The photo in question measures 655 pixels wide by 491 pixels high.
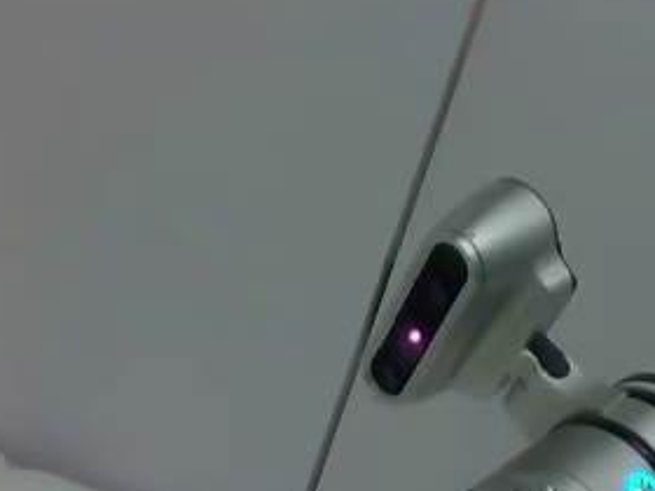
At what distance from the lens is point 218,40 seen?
897 mm

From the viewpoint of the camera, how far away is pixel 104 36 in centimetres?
91.8

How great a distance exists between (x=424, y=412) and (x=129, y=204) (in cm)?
23.1

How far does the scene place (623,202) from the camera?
32.62 inches

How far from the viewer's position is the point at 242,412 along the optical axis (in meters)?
0.886

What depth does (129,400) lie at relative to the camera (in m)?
0.906

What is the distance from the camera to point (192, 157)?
899 millimetres

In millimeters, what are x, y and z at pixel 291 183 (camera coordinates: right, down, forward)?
(-22, -38, 882)

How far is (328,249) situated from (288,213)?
3.4cm

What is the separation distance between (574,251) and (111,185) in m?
0.296

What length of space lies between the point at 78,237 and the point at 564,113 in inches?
12.48

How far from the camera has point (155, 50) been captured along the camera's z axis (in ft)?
2.979

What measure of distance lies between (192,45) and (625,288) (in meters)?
0.306

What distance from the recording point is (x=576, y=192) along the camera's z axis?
32.92 inches

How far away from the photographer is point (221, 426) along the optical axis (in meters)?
0.889

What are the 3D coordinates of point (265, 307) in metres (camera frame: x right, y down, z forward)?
(-0.039, 0.039, 0.884)

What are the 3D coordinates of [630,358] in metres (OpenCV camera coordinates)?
(0.174, 0.066, 0.825)

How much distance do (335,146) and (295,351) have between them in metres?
0.129
